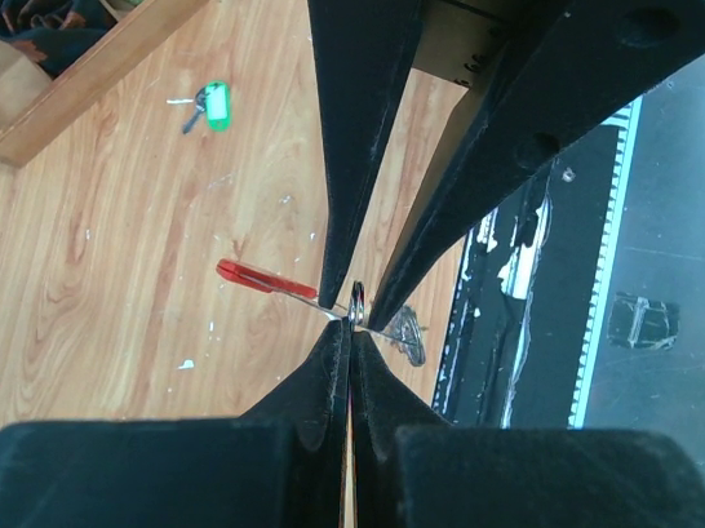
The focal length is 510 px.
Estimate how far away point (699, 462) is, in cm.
42.8
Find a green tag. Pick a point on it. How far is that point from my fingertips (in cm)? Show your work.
Where the fingertips would meet: at (348, 333), depth ≈ 14.9 cm
Green tag: at (218, 111), depth ≈ 48.1 cm
Ahead = object depth − fingertip depth = 48.1 − 14.9 = 33.2 cm
Right of the fingertips ≈ -12.6 cm
Down from the fingertips ≈ -17.0 cm
Straight-line distance = √(ahead² + right² + down²) = √(33.2² + (-12.6)² + (-17.0)²) = 39.4 cm
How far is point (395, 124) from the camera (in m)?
0.473
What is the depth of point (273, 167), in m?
0.477
